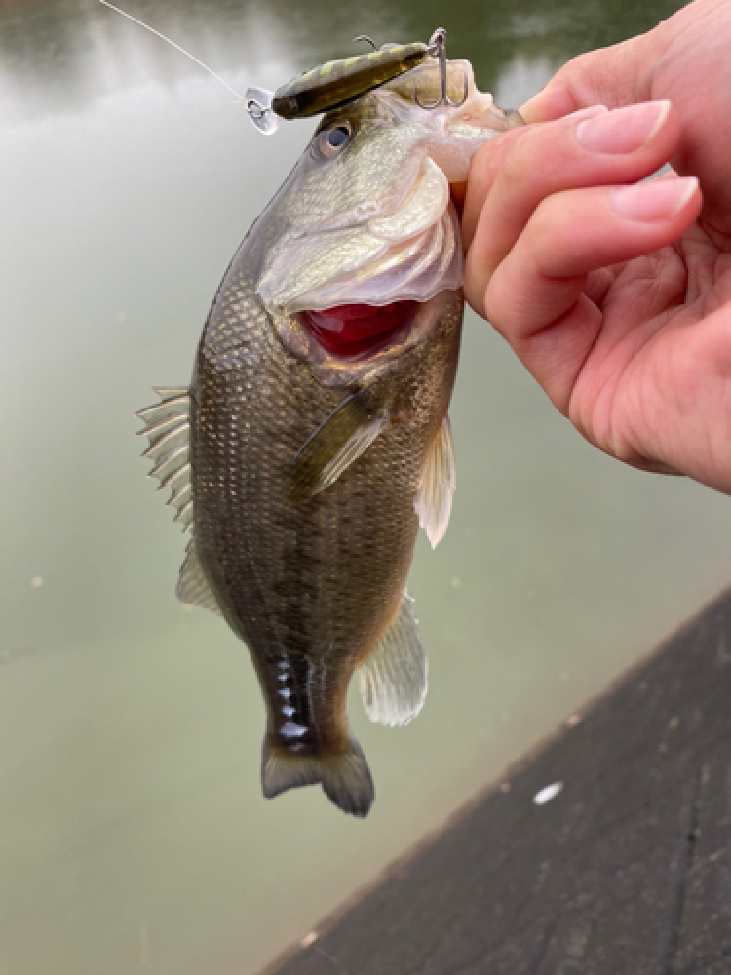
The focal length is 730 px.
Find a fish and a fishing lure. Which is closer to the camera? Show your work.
Fish: pixel (332, 420), depth: about 17.0 cm
Fishing lure: pixel (347, 82), depth: about 14.2 cm
Depths: 14.2 < 17.0
Closer to the camera: fishing lure
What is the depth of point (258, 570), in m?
0.20
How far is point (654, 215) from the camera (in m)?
0.12
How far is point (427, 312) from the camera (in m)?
0.17
